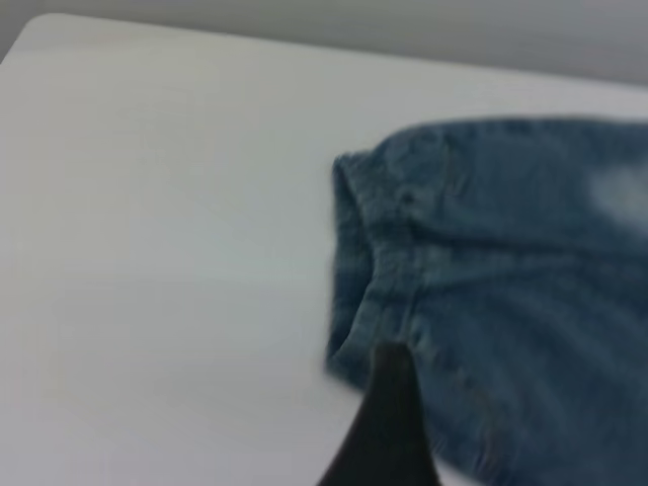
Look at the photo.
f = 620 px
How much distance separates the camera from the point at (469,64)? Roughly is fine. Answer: 0.80 m
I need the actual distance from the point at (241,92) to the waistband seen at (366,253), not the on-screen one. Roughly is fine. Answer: 0.25 m
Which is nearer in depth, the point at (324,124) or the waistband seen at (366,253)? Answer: the waistband seen at (366,253)
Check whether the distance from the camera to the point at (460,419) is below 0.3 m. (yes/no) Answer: no
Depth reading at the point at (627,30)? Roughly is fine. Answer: 0.76 m
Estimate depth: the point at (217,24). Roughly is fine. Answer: 0.77 m
